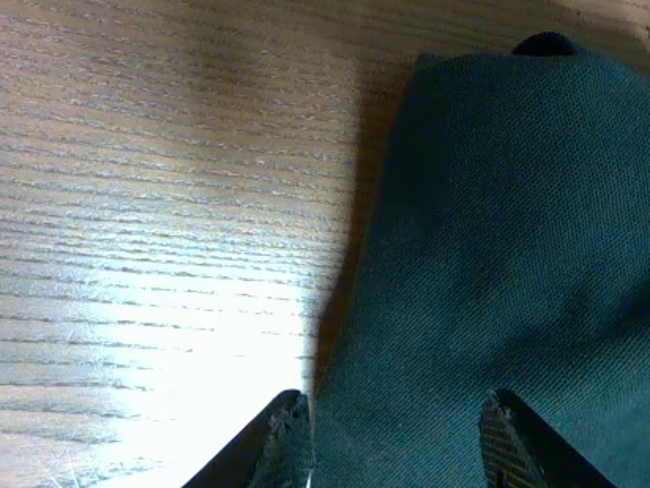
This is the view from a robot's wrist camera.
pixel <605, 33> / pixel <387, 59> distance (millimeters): 85
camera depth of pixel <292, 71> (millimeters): 163
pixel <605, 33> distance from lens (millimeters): 175
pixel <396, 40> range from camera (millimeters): 165
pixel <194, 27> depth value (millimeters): 156
